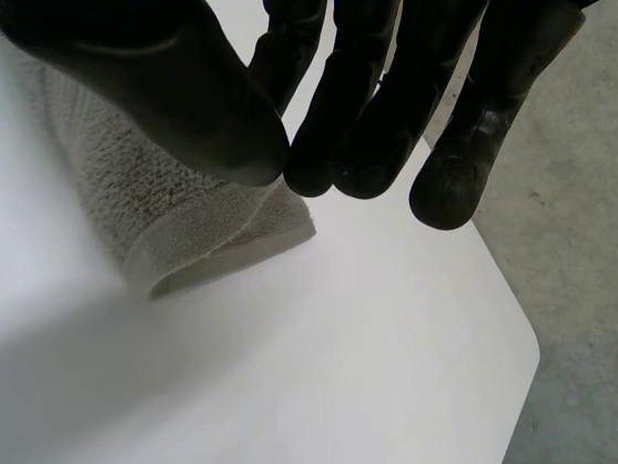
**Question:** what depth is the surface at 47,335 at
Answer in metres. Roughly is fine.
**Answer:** ~0.25 metres

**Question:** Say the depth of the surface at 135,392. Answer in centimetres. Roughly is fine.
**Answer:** ~27 centimetres

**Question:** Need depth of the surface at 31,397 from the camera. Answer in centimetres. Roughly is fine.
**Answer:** ~24 centimetres

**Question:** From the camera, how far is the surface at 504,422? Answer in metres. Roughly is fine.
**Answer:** ~0.55 metres

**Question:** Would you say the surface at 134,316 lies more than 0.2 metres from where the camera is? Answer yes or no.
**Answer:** yes

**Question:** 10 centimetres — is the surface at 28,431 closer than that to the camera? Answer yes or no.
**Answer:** no

